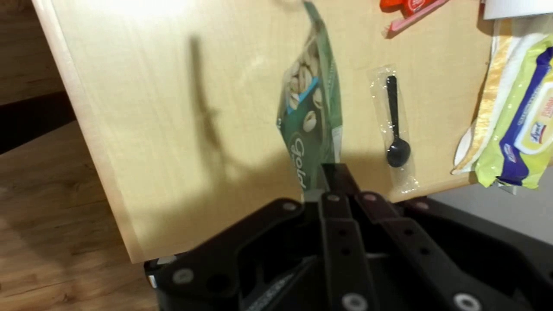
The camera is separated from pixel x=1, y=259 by 121.8 centimetres.
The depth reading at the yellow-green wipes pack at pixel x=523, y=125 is 45.9 centimetres.
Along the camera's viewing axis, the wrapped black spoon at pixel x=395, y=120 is 46.1 centimetres out.
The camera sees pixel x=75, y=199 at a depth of 119.7 centimetres.
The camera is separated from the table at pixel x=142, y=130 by 41.0 centimetres.
